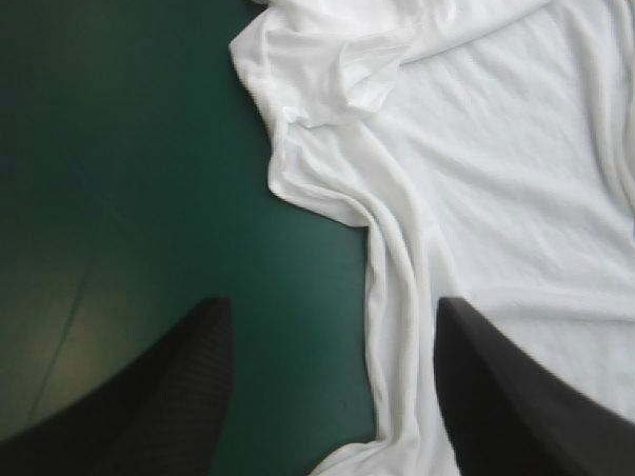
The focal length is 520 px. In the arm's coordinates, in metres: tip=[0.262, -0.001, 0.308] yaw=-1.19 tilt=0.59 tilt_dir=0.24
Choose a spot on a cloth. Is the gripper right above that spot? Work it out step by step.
Cloth: at (464, 113)
Spot straight below the gripper: (304, 320)
Offset right in the picture ~ 0.123 m
Offset up in the picture ~ 0.151 m
Picture right, in the arm's axes = (cos(yaw), sin(yaw)) = (cos(-1.19), sin(-1.19)) = (0.372, -0.928)
Picture up, in the arm's axes = (-sin(yaw), cos(yaw)) = (0.928, 0.372)
Move = offset right * picture right + offset up * picture up = 0.123 * (0.372, -0.928) + 0.151 * (0.928, 0.372) = (0.186, -0.058) m
Goal = tip + move = (0.262, -0.001) + (0.186, -0.058) = (0.448, -0.059) m
Distance to move = sqrt(0.186**2 + (-0.058)**2) = 0.195 m
Lined up (within 0.02 m)? 0.195 >= 0.02, so no
